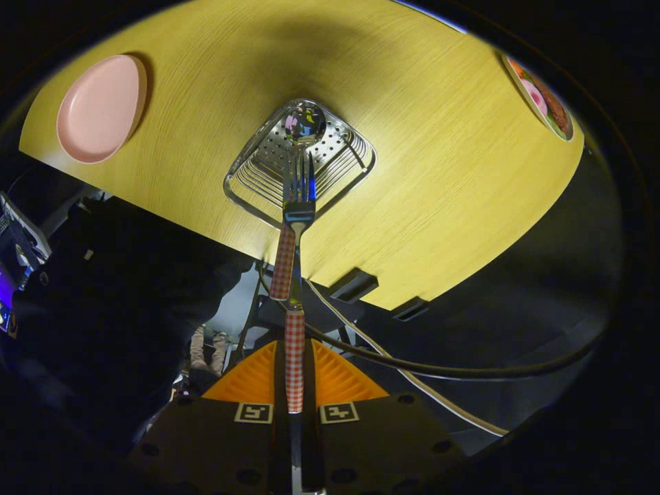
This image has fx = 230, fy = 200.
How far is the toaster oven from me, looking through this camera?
not in view
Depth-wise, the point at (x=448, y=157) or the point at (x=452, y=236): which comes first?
the point at (x=448, y=157)
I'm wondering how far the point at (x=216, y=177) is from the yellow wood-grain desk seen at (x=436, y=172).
roughly 26.2 cm
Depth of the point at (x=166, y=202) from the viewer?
roughly 25.5 cm
